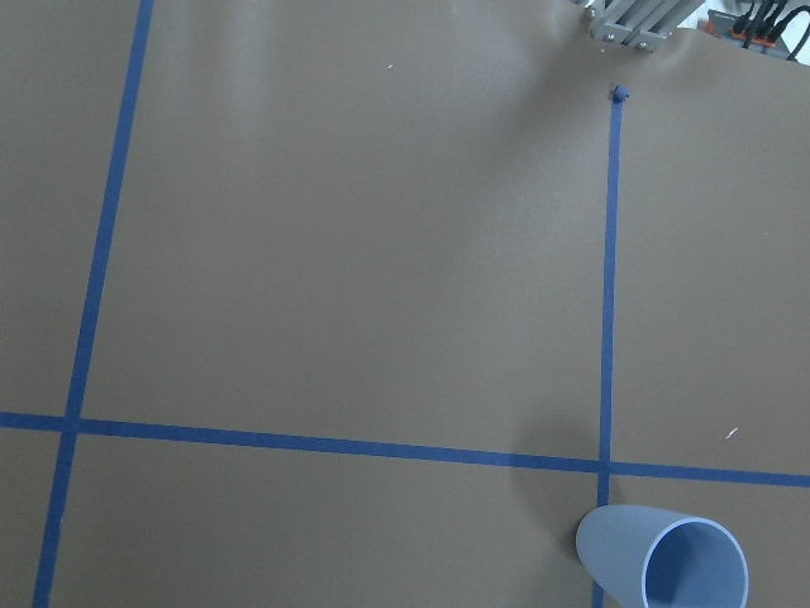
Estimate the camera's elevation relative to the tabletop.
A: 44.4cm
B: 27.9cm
A
